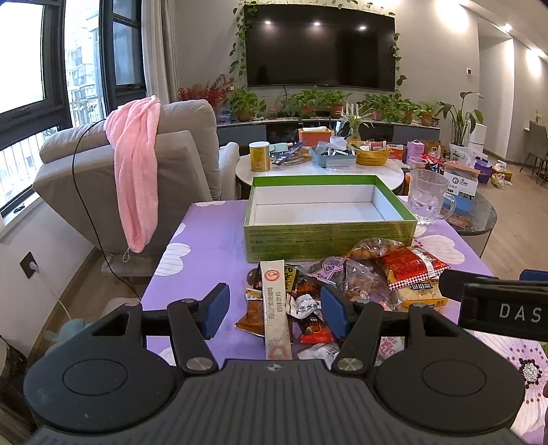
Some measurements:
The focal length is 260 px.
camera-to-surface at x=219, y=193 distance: 84.2 centimeters.
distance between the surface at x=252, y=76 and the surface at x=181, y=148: 215.3 centimeters.
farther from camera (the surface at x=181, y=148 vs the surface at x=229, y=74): The surface at x=229, y=74.
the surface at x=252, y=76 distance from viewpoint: 221.8 centimeters.
